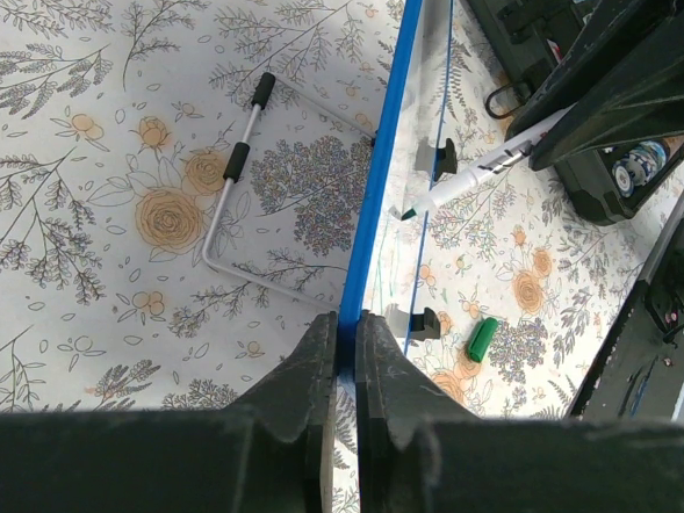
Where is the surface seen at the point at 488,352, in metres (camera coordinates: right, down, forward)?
(0.124, 0.081, 0.418)

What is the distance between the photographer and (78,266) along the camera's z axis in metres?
0.271

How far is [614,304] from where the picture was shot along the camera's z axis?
539 millimetres

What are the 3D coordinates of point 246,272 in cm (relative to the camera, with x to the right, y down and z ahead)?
(-6.0, 1.0, 32.0)

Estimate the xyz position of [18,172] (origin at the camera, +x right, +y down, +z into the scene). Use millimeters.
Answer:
(-170, -44, 268)

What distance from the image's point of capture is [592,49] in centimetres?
19.4

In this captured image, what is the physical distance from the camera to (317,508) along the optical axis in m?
0.066

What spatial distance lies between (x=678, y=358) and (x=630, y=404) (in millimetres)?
129

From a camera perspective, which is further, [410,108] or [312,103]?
[312,103]

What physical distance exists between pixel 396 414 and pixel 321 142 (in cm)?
32.2

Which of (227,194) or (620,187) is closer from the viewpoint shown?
(227,194)

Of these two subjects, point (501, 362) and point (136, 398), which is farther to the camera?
point (501, 362)

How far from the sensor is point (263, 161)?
1.138 feet

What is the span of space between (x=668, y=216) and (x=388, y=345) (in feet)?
2.296

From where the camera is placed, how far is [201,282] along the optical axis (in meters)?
0.304

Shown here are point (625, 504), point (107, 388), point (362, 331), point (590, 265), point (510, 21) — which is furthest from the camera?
point (590, 265)

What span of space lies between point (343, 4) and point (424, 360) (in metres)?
0.303

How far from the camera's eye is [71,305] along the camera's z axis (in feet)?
0.870

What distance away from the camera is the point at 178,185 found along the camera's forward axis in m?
0.311

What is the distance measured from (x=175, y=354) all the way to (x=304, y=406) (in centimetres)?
22.9

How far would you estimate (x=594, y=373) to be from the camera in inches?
19.42

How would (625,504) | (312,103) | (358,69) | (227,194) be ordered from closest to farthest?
(625,504) → (227,194) → (312,103) → (358,69)

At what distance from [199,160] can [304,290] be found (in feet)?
0.356
